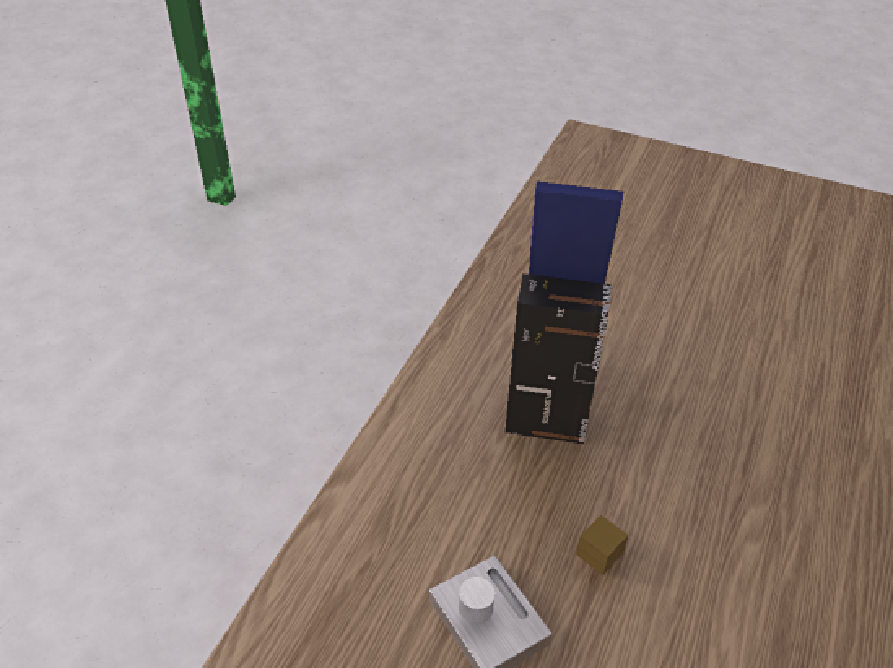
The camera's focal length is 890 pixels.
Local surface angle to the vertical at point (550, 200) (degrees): 14
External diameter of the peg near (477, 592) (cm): 2
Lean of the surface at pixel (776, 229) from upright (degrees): 90
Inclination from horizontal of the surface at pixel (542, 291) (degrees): 0
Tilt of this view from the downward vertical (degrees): 46
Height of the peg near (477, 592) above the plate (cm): 2
